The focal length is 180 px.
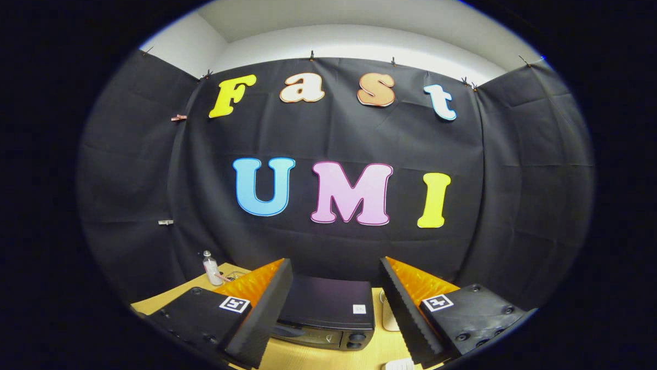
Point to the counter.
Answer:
(318,362)

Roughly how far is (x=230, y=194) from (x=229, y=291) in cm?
90.3

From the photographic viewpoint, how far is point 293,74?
0.848 m

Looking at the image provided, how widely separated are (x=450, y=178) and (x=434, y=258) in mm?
491

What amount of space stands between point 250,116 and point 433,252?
129.0 cm

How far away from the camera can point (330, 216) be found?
819 millimetres

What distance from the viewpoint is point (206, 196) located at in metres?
0.825

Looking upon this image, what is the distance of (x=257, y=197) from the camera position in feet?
2.782

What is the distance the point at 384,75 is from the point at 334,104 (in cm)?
39.1

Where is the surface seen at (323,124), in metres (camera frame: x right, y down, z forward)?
(-0.027, -0.338, 0.834)

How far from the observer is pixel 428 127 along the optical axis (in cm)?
79.7

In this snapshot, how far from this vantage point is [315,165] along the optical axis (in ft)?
2.725

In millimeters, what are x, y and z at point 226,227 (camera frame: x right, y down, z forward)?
(-553, 256, 831)

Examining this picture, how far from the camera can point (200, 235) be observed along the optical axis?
2.690 ft

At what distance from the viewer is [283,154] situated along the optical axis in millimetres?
845
